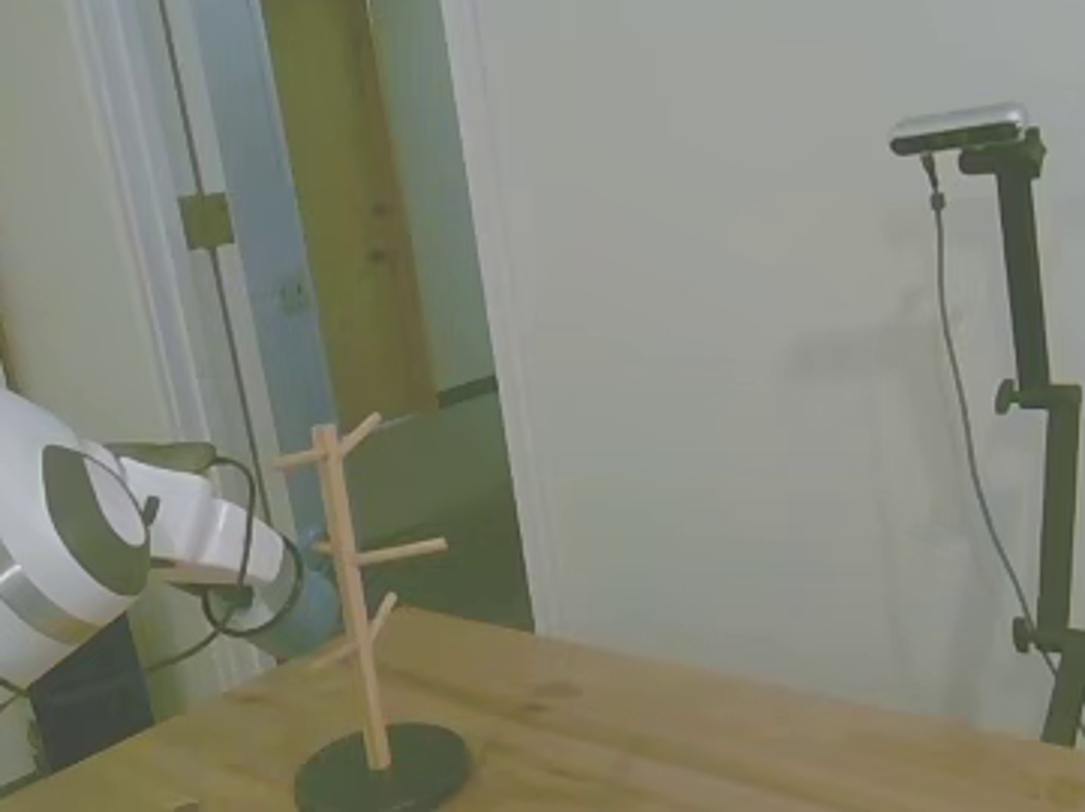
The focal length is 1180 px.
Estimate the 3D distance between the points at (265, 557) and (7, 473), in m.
0.210
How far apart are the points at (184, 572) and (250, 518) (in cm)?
7.6
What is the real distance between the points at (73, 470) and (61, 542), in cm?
5.3
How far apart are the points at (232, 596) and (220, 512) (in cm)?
15.5
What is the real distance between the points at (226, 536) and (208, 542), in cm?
1.3
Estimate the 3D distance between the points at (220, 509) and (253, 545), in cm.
3.7
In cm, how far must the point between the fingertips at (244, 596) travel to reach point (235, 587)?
3.3
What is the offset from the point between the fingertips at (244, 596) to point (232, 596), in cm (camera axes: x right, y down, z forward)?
0.0, -0.4, -3.5
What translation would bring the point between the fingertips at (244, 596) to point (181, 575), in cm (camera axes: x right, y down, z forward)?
-1.5, -2.8, -11.4
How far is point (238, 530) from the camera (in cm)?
84.3
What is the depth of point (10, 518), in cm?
68.5
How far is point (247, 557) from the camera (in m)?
0.849
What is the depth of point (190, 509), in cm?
81.3
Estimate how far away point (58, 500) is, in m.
0.694
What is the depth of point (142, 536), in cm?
73.6
